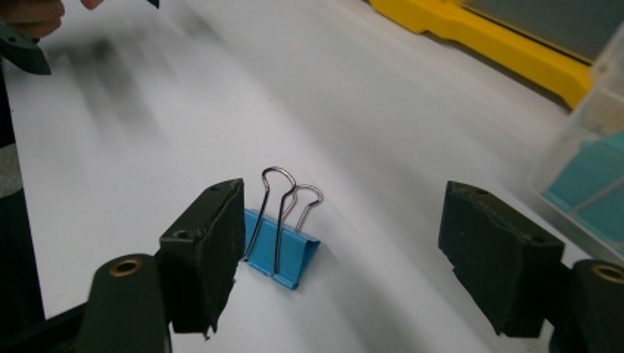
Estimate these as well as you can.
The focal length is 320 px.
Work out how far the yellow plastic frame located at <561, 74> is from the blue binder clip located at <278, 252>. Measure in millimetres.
179mm
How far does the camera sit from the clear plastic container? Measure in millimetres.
117mm
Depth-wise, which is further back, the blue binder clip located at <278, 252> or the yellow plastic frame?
the yellow plastic frame
